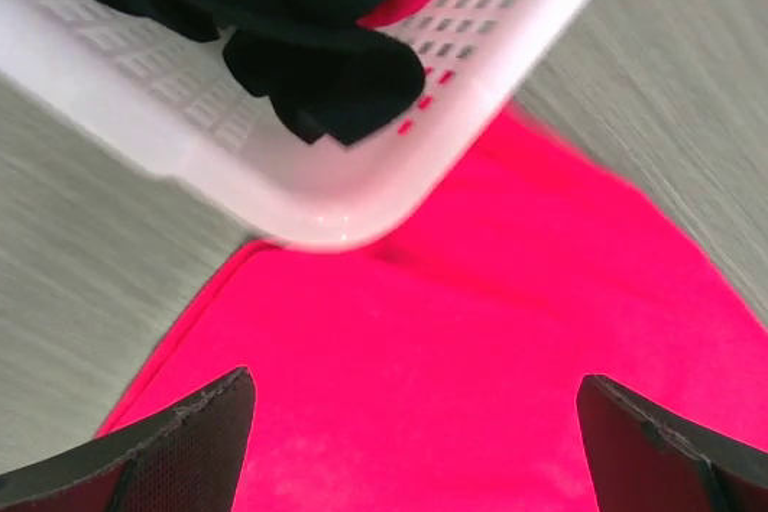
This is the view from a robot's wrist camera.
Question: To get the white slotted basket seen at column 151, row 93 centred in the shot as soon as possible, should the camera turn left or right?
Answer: left

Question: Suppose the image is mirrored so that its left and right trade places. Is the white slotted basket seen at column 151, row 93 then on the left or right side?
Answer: right

